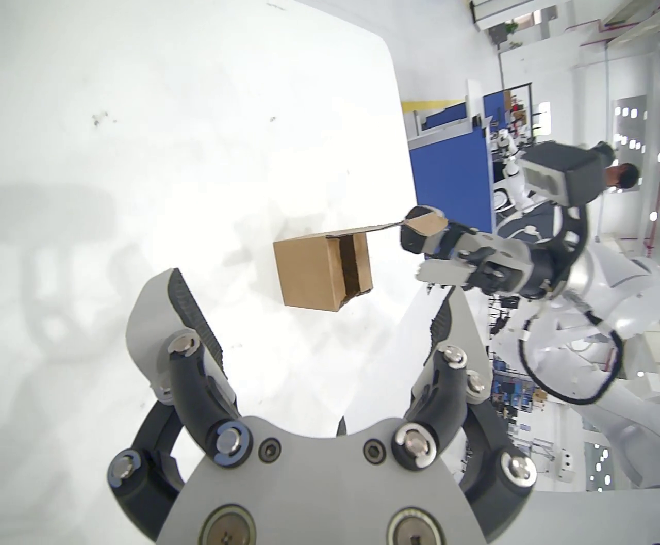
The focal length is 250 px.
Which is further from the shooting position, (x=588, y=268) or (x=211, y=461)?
(x=588, y=268)

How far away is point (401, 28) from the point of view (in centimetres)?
223.9

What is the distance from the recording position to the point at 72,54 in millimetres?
148

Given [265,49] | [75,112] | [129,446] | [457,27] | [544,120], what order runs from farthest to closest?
[544,120]
[457,27]
[265,49]
[129,446]
[75,112]

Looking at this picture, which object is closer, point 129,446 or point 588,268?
point 129,446

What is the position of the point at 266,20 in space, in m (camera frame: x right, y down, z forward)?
(-0.065, -0.305, 0.272)

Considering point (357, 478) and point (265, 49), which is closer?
point (357, 478)

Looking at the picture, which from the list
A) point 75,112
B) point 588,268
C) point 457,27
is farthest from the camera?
point 457,27

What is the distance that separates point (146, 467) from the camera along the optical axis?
6.6 centimetres

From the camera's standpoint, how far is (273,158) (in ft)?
0.946

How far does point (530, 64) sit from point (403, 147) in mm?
6948

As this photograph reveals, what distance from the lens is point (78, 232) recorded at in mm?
160

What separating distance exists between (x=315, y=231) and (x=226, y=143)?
0.509 ft

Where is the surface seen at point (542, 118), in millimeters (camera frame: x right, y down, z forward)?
(4670, -3378, 4795)

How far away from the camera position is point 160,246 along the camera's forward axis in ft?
0.659

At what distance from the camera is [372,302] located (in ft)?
1.591

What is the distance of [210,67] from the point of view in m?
0.225

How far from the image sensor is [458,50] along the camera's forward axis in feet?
11.875

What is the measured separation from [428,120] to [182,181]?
3.149 m

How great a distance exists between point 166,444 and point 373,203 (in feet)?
1.549

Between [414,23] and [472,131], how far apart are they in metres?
2.719

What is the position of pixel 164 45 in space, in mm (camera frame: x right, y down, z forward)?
(-134, -199, 193)

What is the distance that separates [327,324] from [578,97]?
291.43 inches
